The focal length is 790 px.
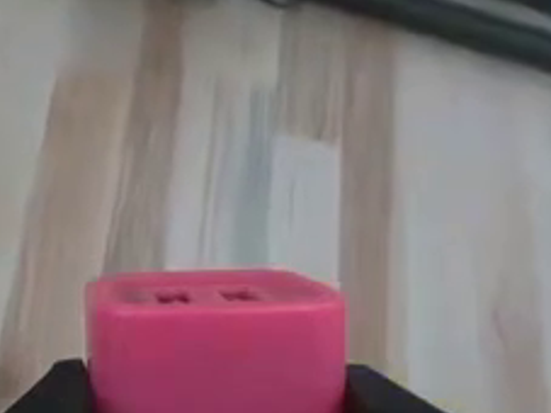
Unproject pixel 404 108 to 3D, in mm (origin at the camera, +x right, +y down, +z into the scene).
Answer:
(79, -62, 531)

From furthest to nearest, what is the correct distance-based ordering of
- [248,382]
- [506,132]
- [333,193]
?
1. [506,132]
2. [333,193]
3. [248,382]

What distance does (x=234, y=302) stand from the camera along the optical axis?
0.10 meters

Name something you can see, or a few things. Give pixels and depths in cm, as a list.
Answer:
- pink plug-in charger block (214, 399): 9.3 cm

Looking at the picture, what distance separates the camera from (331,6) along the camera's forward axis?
0.55 meters

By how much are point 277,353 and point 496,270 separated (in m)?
0.43

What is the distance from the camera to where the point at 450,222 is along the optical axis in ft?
1.65

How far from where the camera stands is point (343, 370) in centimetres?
9.9

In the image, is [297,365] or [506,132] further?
[506,132]

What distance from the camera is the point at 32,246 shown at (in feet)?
1.27

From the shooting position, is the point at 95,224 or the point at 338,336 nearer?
the point at 338,336

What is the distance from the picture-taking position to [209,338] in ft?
0.30

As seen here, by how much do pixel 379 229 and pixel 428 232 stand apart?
33 millimetres

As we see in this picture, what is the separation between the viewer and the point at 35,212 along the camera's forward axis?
0.40 meters

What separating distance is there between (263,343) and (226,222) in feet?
1.14

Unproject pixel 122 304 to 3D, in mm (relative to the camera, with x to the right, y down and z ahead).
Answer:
(-19, 12, 94)

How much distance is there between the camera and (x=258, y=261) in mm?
438

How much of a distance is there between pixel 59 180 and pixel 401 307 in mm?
205
